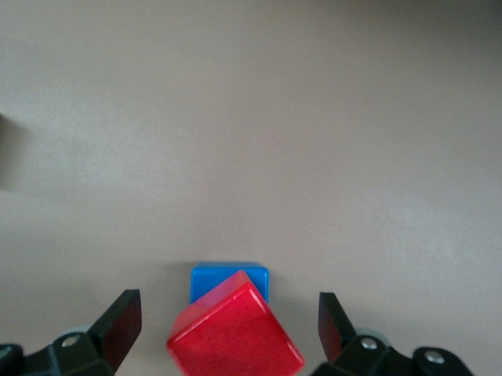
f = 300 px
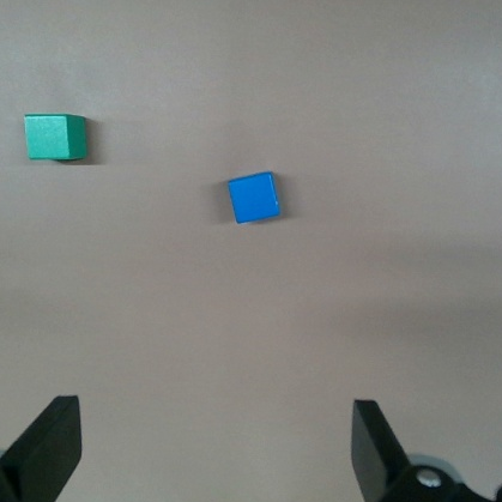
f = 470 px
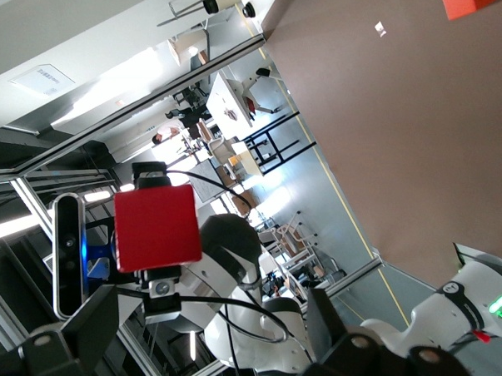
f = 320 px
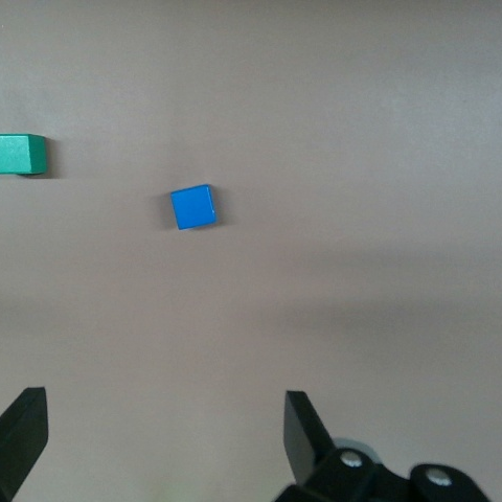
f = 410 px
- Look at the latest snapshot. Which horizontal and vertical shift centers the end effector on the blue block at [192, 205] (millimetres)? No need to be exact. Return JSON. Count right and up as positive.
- {"right_mm": 9, "up_mm": 78}
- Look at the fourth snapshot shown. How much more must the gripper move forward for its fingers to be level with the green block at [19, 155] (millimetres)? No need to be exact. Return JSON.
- {"value_mm": 360}
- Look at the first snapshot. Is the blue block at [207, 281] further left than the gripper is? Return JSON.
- {"value": true}
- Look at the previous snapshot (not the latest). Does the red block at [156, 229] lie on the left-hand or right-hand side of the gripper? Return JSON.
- {"value": "left"}
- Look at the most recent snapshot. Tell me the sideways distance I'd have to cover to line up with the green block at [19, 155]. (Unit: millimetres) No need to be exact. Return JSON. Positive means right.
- {"right_mm": -208}
